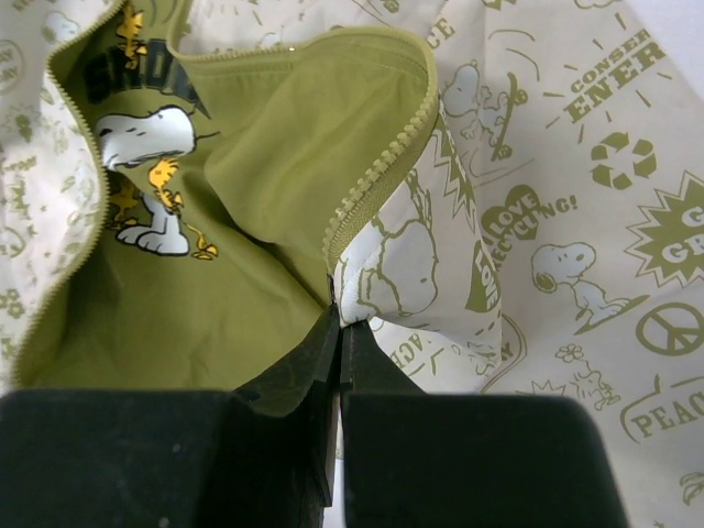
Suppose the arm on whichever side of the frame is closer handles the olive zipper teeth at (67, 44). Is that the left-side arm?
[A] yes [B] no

[A] yes

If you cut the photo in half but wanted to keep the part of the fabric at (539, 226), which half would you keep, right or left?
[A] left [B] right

[B] right

